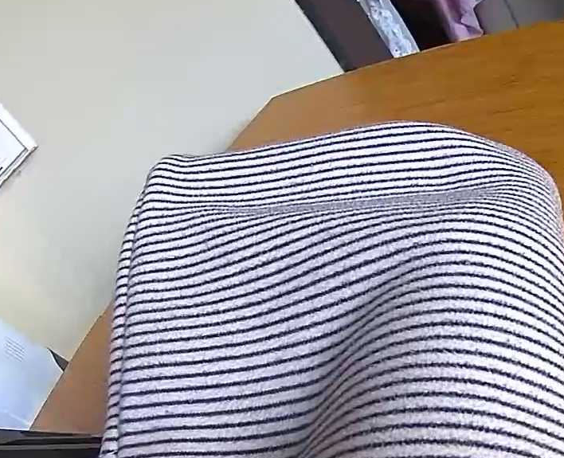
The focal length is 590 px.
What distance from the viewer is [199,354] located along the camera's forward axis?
0.165m

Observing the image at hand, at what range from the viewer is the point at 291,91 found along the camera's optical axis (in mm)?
583

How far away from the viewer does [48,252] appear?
66.3cm

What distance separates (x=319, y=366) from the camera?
0.148 metres

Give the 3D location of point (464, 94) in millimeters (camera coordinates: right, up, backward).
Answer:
(111, 88, -362)

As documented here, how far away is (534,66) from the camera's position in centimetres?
33.7

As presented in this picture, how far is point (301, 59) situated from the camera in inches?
24.36

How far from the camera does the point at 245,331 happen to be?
163 millimetres

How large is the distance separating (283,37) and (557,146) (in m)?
0.397

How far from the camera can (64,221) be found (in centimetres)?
65.3

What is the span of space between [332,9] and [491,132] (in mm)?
429

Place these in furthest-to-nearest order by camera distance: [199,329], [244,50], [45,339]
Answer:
[45,339], [244,50], [199,329]

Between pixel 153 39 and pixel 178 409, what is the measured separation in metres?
0.506

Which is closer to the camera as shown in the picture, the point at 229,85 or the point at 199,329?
the point at 199,329

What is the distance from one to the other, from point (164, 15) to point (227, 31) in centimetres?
6.8

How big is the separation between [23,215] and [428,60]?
18.27 inches

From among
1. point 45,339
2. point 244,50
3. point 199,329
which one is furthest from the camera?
point 45,339

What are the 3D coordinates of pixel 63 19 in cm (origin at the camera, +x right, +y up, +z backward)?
(-23.1, 21.9, -56.0)

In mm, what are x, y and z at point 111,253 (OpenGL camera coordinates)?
(-200, -22, -678)

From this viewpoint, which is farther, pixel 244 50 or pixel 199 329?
pixel 244 50

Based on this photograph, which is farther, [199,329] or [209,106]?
[209,106]

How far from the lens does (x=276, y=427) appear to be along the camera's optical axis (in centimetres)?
14.6

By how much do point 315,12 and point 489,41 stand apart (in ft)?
1.068
